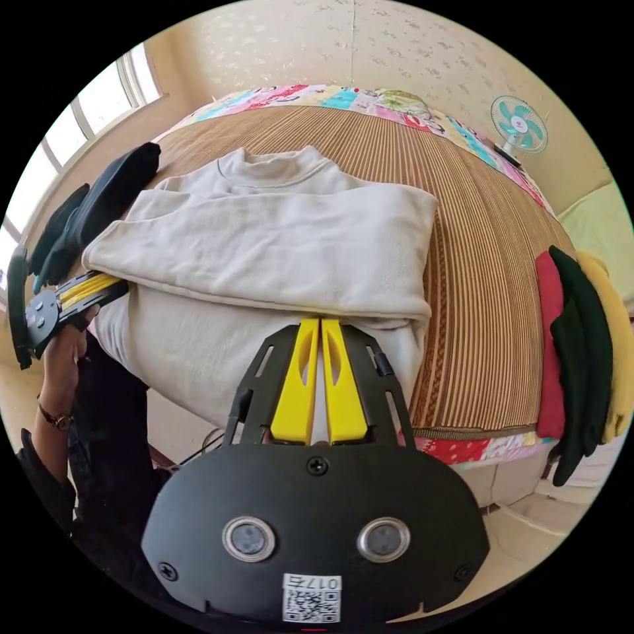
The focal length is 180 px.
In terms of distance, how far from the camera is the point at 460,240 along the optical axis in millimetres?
222

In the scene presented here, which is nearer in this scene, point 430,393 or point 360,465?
point 360,465

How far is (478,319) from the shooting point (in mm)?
185

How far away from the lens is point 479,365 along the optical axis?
0.553 feet

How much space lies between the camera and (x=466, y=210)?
9.73 inches

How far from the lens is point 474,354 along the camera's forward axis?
173 millimetres

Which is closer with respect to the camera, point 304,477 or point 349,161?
point 304,477

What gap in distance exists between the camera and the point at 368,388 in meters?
0.07

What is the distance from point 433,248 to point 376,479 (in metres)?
0.27

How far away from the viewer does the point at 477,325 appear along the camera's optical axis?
0.598 ft

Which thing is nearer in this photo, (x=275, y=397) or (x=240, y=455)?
(x=240, y=455)

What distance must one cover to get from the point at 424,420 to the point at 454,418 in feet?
0.13

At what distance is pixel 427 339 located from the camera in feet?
0.59

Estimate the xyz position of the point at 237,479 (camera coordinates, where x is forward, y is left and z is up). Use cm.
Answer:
(3.9, 2.3, -4.5)

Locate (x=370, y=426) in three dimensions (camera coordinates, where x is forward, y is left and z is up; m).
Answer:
(0.061, -0.020, -0.038)

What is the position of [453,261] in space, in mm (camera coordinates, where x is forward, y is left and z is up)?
(210, -192, 85)

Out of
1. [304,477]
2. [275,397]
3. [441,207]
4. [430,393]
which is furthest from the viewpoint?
[441,207]

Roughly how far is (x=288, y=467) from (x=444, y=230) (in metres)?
0.33

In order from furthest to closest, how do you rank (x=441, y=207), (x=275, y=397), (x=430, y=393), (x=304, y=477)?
(x=441, y=207), (x=430, y=393), (x=275, y=397), (x=304, y=477)

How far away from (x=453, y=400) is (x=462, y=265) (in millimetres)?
184

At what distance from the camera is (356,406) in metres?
0.07

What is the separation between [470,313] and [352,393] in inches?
8.67
